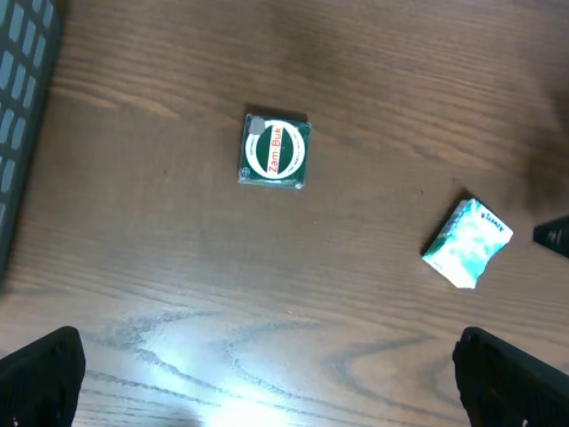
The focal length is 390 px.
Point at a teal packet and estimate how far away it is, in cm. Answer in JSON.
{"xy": [474, 235], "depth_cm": 37.4}
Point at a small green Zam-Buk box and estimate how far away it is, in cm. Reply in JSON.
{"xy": [277, 136], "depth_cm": 36.3}
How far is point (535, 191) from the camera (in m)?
0.410
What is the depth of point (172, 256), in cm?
37.0
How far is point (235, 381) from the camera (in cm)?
36.8
